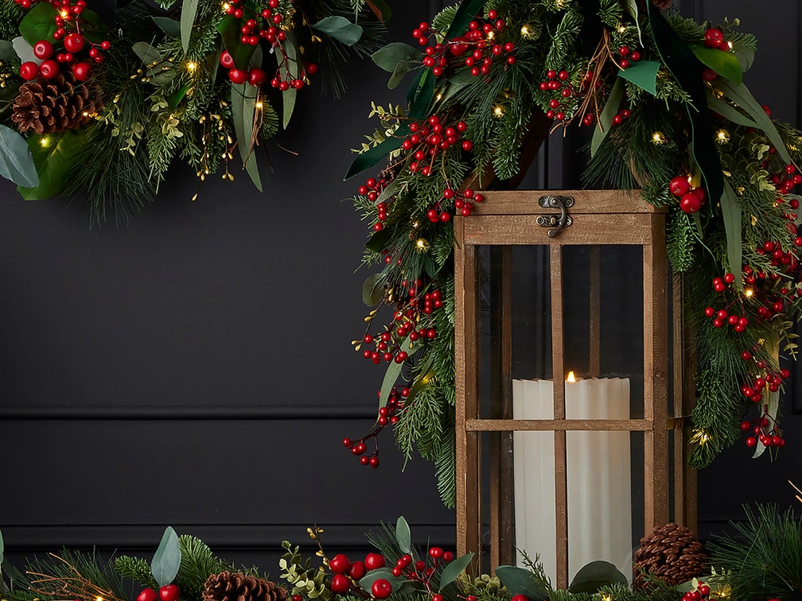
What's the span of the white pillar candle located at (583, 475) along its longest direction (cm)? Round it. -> 20
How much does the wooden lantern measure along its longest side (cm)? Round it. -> 40
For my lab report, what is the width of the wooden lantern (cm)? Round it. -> 23
